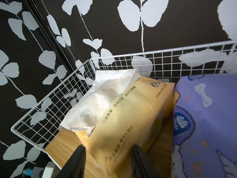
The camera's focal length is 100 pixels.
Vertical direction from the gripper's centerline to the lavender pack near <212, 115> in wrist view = up
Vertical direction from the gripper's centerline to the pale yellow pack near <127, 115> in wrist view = up
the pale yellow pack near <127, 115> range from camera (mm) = 104
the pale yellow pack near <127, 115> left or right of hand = right
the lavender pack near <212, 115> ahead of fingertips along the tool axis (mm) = 6
